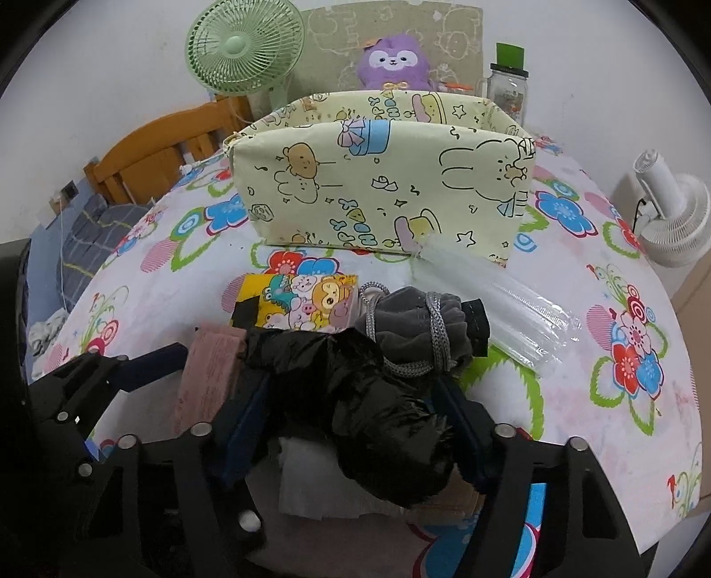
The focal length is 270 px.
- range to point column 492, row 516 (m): 0.041
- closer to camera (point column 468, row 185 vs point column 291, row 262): point column 468, row 185
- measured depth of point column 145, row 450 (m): 0.056
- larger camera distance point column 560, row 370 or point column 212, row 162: point column 212, row 162
